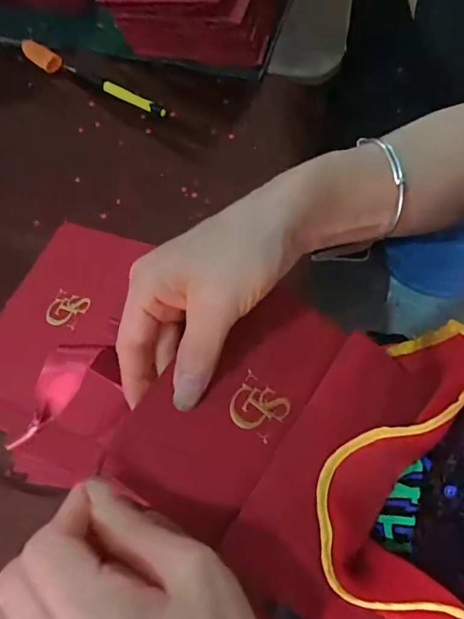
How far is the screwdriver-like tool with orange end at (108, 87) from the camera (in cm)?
48.4
